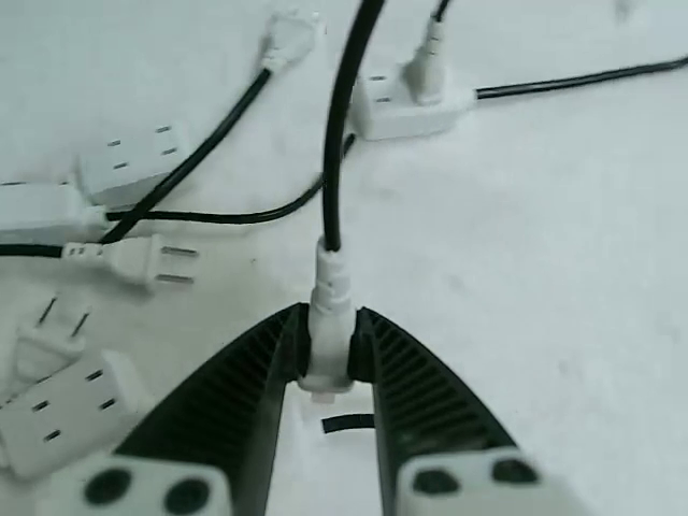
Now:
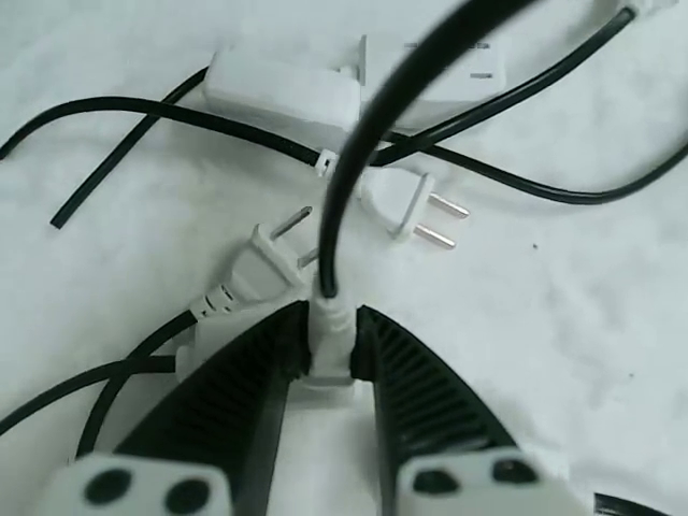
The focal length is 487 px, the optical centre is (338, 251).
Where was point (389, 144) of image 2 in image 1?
[117, 222]
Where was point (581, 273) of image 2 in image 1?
[290, 267]
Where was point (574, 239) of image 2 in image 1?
[279, 244]
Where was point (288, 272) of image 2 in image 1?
[59, 348]
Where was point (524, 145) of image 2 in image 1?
[226, 187]
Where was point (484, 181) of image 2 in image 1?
[204, 223]
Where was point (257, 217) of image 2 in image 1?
[27, 314]
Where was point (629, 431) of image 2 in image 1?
hidden
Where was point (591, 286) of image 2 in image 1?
[300, 274]
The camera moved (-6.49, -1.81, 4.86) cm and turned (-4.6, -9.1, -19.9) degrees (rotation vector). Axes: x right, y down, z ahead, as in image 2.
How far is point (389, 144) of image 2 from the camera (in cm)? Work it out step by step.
Same point in image 1: (117, 222)
Lens distortion: small
With the camera's turn undone = (117, 222) rotated by (4.6, 9.1, 19.9) degrees = (229, 128)
Shift in x = 229 - 389 = -160 px
Pixels from centre = 229 - 338 = -109 px
Depth = (focal length * move right - pixels from centre * move ahead) / shift = (487 * (-6.49) - (-109) * 4.86) / (-160) = (-3160.63 - (-529.74)) / (-160) = -2630.89 / (-160) = 16.4 cm
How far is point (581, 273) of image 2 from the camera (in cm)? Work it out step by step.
Same point in image 1: (290, 267)
Lens distortion: small
With the camera's turn undone = (290, 267) rotated by (4.6, 9.1, 19.9) degrees = (370, 225)
Shift in x = 370 - 581 = -211 px
Pixels from centre = 370 - 338 = 32 px
Depth = (focal length * move right - pixels from centre * move ahead) / shift = (487 * (-6.49) - 32 * 4.86) / (-211) = (-3160.63 - 155.52) / (-211) = -3316.15 / (-211) = 15.7 cm
